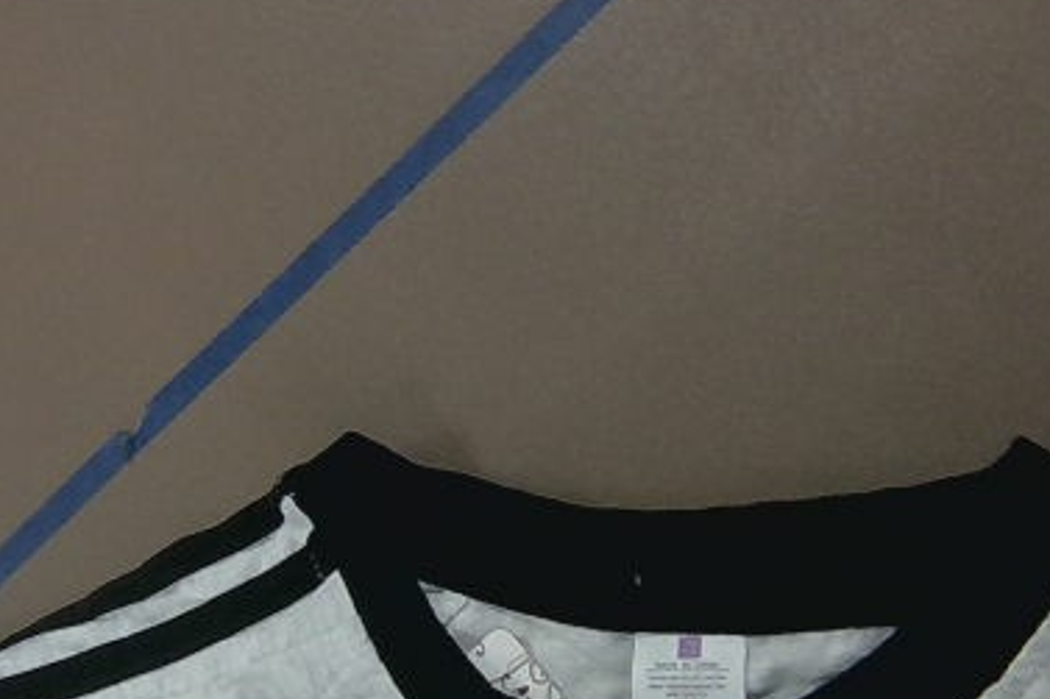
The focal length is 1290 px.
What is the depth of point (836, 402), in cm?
28.7
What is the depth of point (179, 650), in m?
0.346
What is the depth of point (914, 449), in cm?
27.9
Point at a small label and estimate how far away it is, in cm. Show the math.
Pixel: (686, 672)
Endpoints: (633, 683), (745, 683)
Apparent span = 745 − 633 = 112 px
Physical span ≈ 2.5 cm
Depth = focal length × physical span / apparent span = 1290 × 2.5 / 112 = 28.8 cm
